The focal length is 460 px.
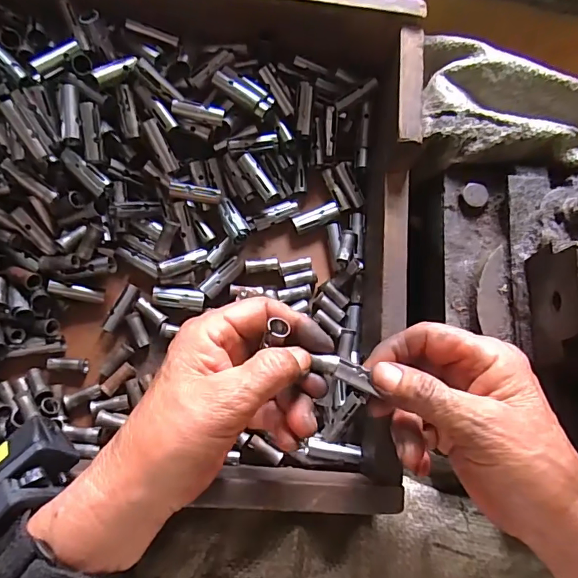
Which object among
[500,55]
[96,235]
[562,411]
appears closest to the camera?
[562,411]

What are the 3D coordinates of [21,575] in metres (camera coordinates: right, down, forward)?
(-0.114, 0.122, 0.194)

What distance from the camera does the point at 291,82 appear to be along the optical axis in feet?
1.169

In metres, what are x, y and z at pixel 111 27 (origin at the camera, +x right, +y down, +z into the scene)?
(-0.124, -0.183, 0.320)

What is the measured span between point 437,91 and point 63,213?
0.957ft

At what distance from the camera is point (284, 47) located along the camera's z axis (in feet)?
1.108

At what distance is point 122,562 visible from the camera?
0.222 m

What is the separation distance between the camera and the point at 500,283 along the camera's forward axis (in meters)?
0.315

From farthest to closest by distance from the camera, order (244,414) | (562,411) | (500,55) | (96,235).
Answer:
(500,55) → (96,235) → (562,411) → (244,414)

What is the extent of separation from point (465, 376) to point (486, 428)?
0.037 metres

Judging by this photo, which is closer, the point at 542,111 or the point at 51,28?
the point at 51,28

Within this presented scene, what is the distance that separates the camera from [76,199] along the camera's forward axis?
31.0cm

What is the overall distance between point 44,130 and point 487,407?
0.303 meters

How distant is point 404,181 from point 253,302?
146 millimetres

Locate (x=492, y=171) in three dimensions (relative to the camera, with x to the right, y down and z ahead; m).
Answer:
(0.150, -0.087, 0.337)

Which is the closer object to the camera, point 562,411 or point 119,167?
point 562,411

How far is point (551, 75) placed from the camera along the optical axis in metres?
0.336

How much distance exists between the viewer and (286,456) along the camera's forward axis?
12.48 inches

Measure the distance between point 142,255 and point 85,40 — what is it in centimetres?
15.0

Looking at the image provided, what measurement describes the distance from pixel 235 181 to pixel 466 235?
0.577 ft

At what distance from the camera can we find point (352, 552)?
0.311 m

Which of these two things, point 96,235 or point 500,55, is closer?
point 96,235

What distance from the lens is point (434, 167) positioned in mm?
351
